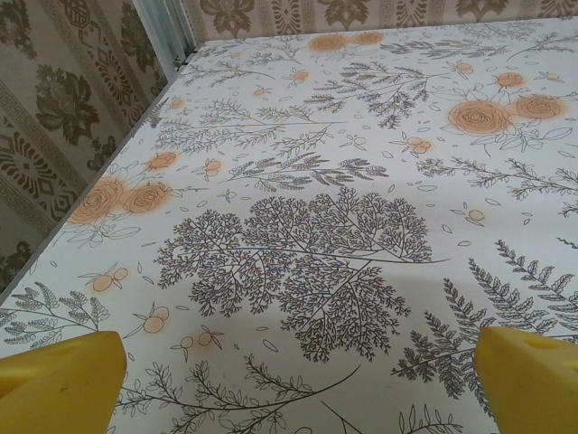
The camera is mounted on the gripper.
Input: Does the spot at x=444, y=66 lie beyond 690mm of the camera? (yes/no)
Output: No.
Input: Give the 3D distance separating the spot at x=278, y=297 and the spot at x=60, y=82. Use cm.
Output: 29.4cm.
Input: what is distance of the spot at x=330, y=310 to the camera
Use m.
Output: 0.172m.
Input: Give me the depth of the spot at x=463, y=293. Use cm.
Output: 16.7cm.
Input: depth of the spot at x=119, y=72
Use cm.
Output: 38.3cm.
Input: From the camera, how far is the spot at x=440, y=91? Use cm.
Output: 27.6cm.
